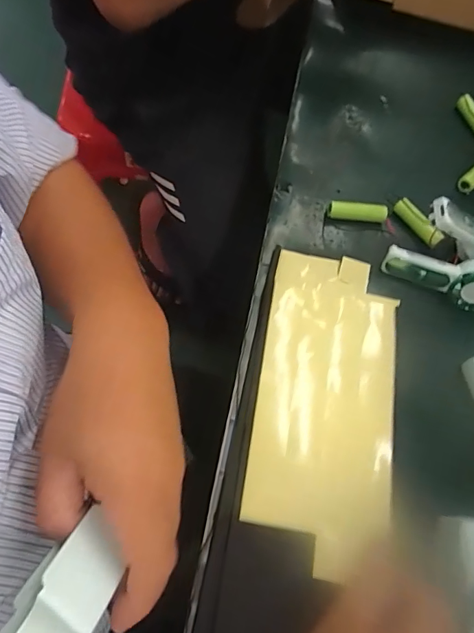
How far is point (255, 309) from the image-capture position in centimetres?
35.3

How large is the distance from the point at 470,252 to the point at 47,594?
37.2 cm

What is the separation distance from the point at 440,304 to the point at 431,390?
0.07m

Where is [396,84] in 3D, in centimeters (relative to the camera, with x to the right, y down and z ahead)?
(16.4, -23.8, 45.5)

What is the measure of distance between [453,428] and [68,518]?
289 millimetres

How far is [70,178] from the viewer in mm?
323

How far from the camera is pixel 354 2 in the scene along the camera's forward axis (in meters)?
0.47

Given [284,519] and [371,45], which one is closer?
[284,519]

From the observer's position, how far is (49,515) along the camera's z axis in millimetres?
212

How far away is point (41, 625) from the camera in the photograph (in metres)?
0.17

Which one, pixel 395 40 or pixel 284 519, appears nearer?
pixel 284 519

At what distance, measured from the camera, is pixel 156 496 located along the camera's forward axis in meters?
0.21

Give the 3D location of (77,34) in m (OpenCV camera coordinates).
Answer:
(-0.198, -0.349, 0.547)

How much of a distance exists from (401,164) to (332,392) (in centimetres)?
23.8

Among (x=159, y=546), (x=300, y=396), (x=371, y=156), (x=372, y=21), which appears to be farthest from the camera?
(x=372, y=21)

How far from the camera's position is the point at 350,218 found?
38.7cm

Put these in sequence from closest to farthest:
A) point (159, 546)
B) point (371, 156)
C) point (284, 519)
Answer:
point (159, 546), point (284, 519), point (371, 156)

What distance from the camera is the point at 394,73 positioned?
0.46 meters

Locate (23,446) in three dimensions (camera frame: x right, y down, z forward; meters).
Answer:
(-0.125, 0.076, 0.258)

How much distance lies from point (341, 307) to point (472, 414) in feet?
0.43

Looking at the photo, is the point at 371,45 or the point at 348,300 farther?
the point at 371,45

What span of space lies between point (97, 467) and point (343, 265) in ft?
0.81

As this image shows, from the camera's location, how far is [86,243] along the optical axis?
0.972 ft
